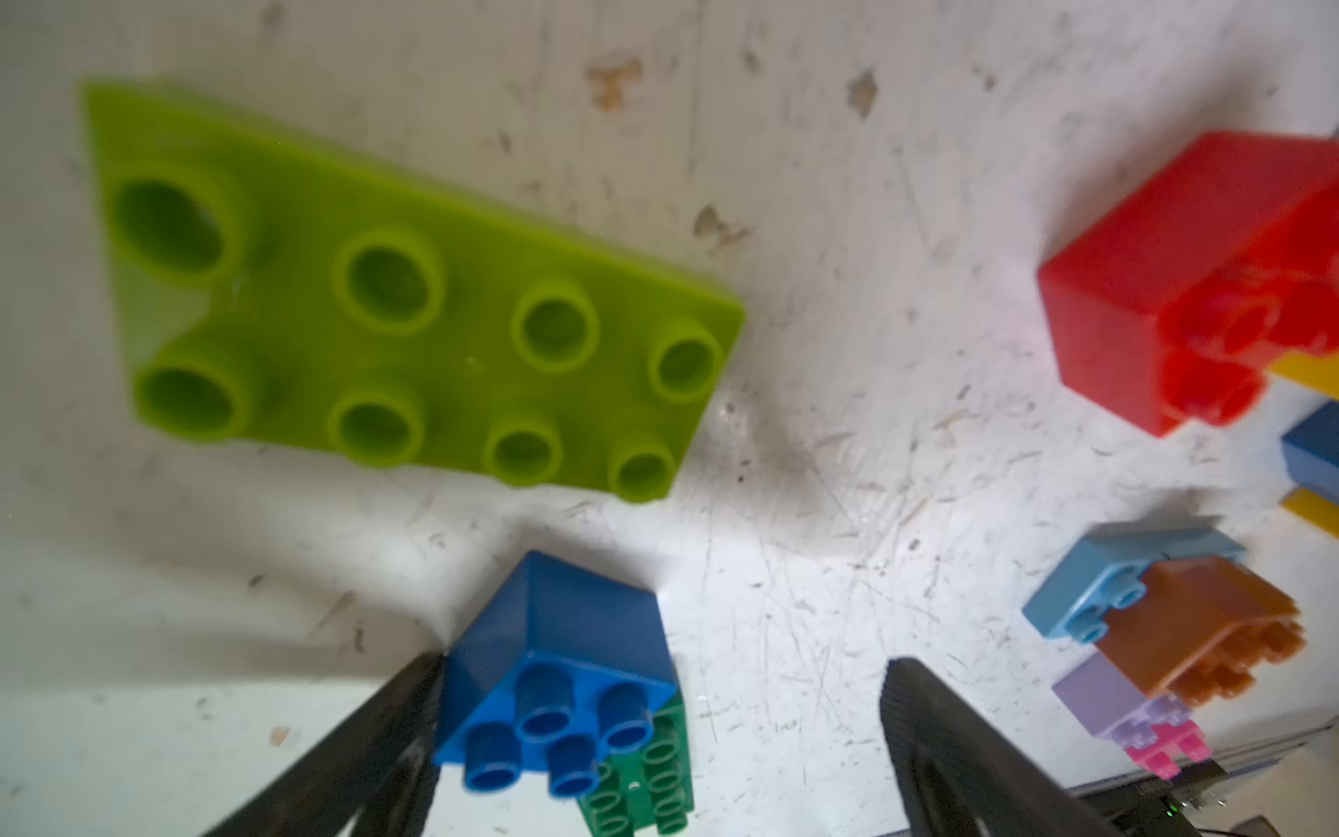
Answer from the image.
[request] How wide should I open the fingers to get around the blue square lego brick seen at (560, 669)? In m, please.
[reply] 0.041 meters.
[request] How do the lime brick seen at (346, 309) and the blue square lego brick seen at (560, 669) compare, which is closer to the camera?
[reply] The lime brick.
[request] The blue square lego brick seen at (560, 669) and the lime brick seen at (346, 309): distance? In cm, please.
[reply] 6.0 centimeters.
